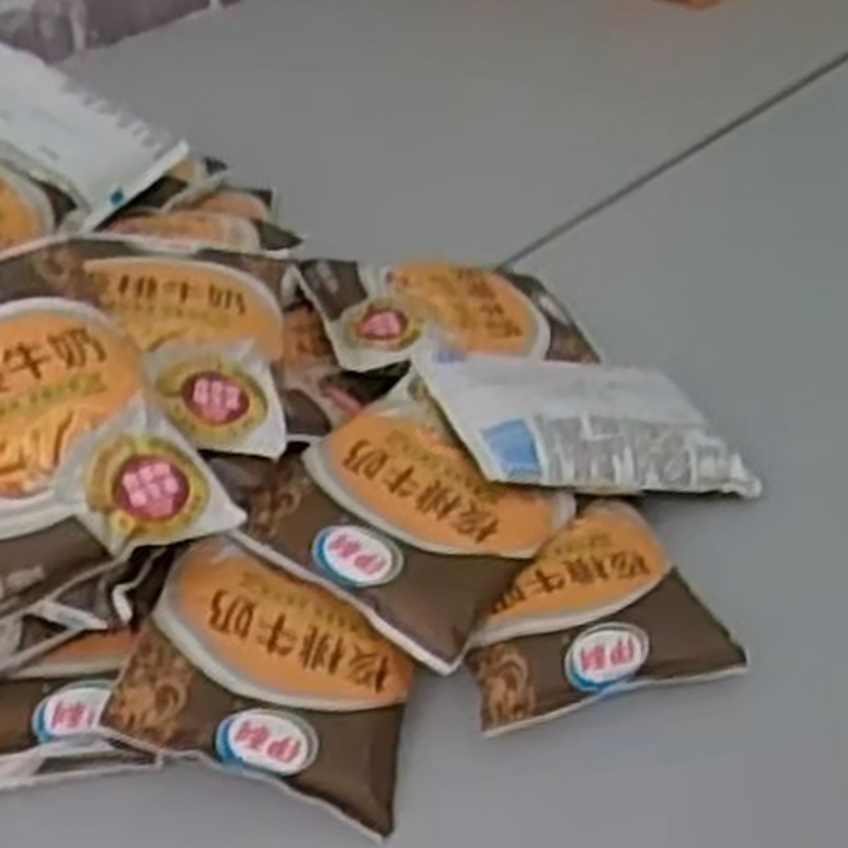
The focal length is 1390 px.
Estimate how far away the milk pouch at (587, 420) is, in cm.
57.1
